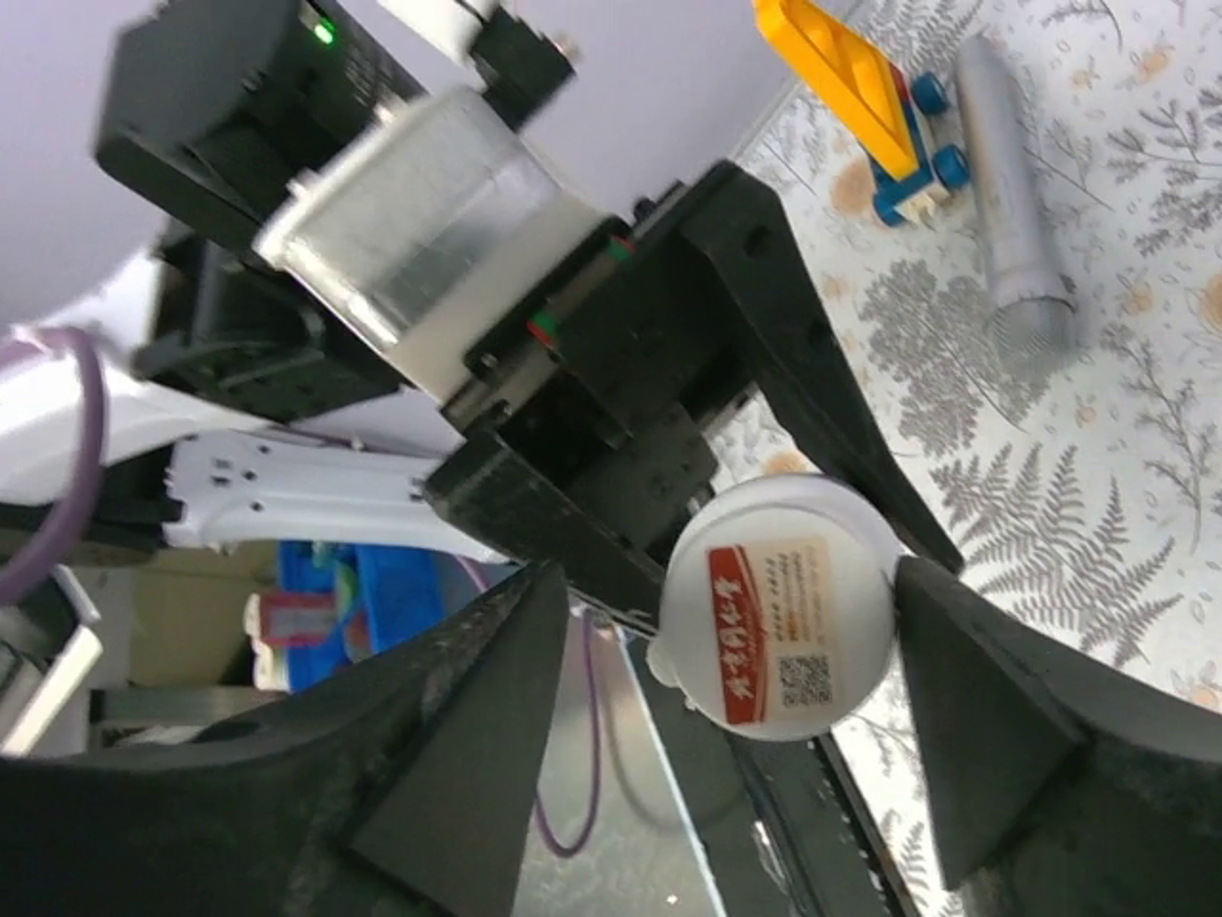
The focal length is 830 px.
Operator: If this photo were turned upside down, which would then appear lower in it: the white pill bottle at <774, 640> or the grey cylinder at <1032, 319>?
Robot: The grey cylinder
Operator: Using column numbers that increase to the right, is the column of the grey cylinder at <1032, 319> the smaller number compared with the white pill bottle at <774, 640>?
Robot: No
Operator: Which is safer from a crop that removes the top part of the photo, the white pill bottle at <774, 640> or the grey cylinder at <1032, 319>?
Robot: The white pill bottle
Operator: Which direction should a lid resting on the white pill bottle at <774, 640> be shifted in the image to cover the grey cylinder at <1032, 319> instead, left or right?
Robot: Right
